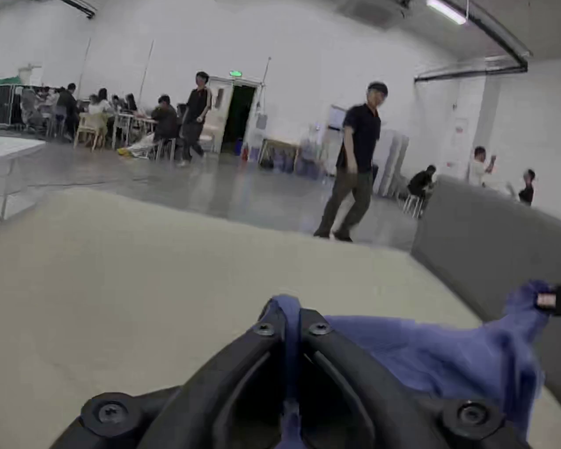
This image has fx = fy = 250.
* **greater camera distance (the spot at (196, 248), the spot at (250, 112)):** the spot at (250, 112)
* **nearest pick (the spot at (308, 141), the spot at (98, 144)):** the spot at (98, 144)
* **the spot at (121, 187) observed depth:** 2.76 meters
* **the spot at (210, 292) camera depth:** 0.71 meters
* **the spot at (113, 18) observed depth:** 4.68 meters
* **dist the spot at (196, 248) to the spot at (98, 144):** 4.96 meters
